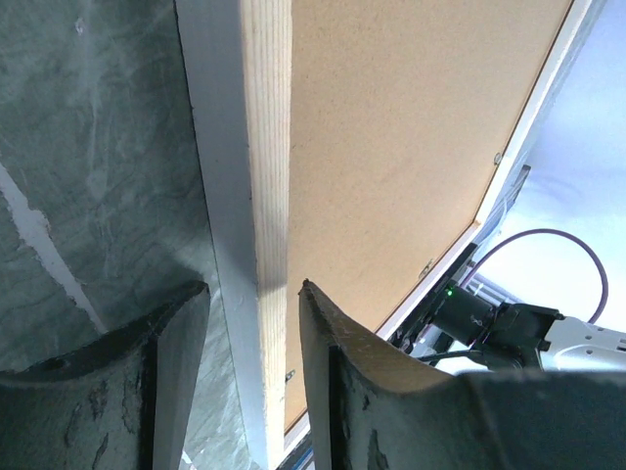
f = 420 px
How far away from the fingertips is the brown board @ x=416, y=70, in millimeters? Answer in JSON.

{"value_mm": 120}

